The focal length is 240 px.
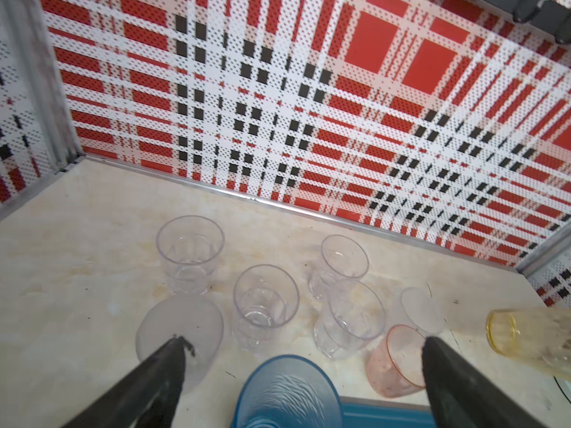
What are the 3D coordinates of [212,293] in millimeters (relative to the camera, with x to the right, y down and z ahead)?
(-112, 116, 394)

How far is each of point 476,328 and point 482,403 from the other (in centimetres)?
55.9

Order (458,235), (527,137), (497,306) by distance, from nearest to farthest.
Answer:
(527,137)
(497,306)
(458,235)

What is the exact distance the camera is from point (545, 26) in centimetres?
33.6

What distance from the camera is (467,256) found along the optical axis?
0.663m

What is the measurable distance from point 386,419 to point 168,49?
2.071 ft

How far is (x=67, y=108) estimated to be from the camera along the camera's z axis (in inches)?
19.73

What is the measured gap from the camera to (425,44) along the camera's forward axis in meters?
0.402

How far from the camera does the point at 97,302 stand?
1.134 ft

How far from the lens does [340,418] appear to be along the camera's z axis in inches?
7.43

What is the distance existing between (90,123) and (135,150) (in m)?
0.086

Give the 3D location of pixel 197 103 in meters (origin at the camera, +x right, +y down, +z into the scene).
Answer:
(-0.170, -0.203, 0.493)

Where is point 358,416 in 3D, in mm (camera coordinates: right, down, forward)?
(97, 248, 316)

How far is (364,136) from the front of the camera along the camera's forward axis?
1.700 feet

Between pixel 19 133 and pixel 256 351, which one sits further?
pixel 19 133

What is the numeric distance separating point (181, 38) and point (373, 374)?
22.77 inches

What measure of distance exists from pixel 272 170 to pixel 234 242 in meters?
0.197

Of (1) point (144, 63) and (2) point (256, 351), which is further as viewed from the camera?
(1) point (144, 63)

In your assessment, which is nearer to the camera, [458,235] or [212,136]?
[212,136]

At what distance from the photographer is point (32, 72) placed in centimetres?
43.0

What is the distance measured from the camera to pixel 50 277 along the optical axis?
35.3 cm

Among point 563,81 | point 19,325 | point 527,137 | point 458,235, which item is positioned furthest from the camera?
point 458,235

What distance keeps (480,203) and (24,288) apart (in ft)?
2.881
